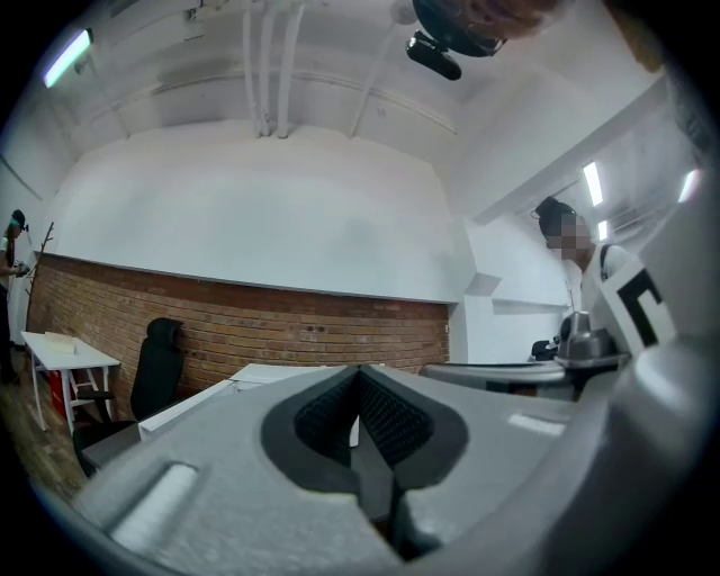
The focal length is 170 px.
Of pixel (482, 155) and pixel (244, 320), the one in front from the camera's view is pixel (244, 320).
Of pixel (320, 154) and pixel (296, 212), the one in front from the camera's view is pixel (296, 212).
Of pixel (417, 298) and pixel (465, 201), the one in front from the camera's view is pixel (417, 298).
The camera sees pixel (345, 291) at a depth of 101.6 cm.
